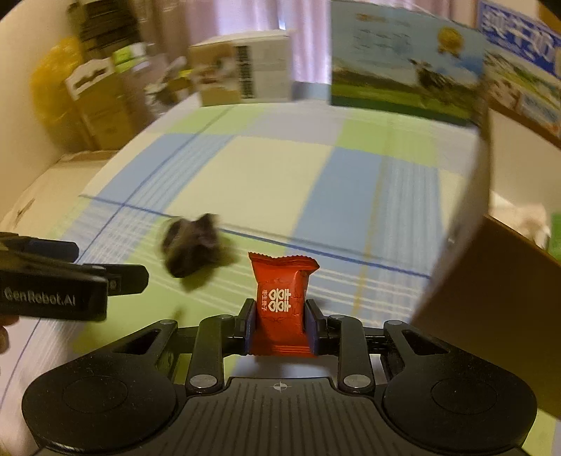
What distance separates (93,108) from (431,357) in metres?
1.317

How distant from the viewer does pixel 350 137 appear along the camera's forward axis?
0.344 m

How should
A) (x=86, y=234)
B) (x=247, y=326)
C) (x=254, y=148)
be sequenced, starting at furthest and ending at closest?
(x=254, y=148), (x=86, y=234), (x=247, y=326)

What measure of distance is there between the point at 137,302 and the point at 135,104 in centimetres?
104.1

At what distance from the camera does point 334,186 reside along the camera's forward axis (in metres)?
0.277

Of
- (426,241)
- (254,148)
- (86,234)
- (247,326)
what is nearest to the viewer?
(247,326)

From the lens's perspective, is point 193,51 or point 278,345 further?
point 193,51

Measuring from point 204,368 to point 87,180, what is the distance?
1.186m

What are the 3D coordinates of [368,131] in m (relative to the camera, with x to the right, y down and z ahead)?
(0.133, -0.168, 0.356)

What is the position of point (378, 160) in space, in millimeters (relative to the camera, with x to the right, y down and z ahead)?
(124, -105, 306)

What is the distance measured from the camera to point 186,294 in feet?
0.674

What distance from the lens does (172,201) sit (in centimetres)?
28.3

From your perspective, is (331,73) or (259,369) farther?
(331,73)

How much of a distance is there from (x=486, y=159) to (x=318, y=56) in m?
1.363

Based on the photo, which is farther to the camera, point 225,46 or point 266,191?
point 225,46

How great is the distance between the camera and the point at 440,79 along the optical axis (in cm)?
32.0

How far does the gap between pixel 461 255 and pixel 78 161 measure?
5.032 ft

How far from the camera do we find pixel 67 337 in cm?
17.6

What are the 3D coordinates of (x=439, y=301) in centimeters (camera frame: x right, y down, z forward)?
(8.9, 3.2, 12.5)

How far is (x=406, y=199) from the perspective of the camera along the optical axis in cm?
25.9

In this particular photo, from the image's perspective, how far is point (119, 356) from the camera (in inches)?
2.34

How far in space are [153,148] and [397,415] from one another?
0.445m

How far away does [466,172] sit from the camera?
0.286 m
